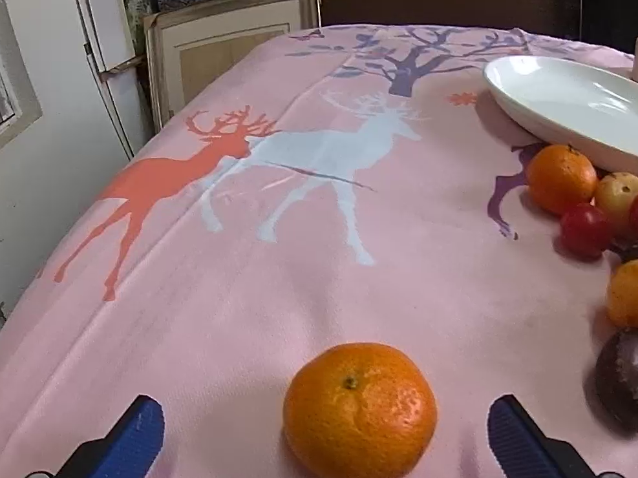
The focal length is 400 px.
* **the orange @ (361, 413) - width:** 4.4 cm
